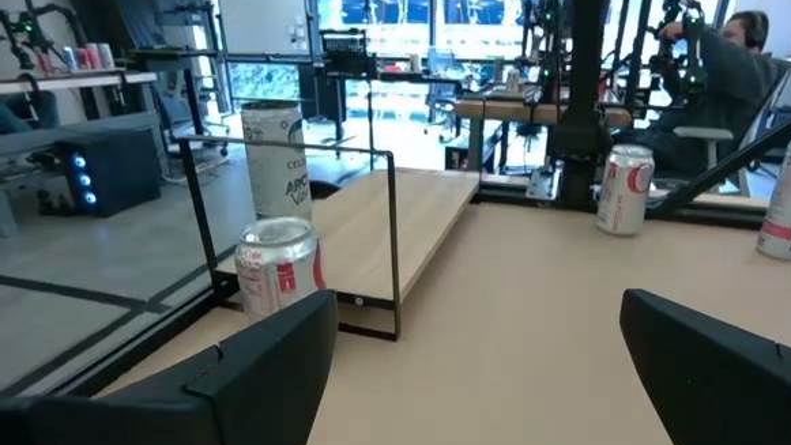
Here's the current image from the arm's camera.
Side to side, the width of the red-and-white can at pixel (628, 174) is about 7 cm.
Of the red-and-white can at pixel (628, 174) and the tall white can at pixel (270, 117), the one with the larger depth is the red-and-white can.
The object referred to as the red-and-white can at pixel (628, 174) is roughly 13 cm long.
